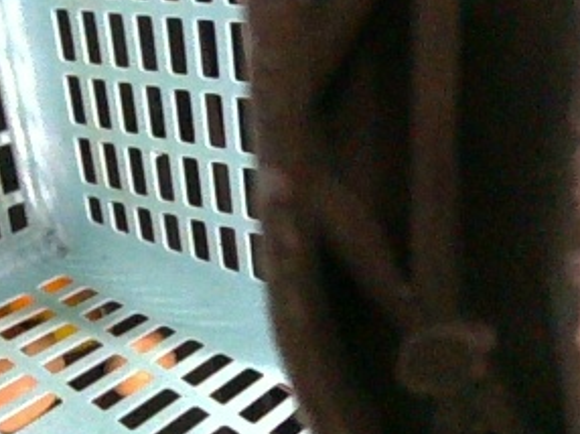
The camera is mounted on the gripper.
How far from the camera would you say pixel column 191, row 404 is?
0.290 meters or so.
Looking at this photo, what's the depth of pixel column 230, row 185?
About 0.309 meters from the camera.
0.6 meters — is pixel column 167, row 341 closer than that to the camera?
yes
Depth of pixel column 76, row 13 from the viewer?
I'd estimate 0.318 meters.
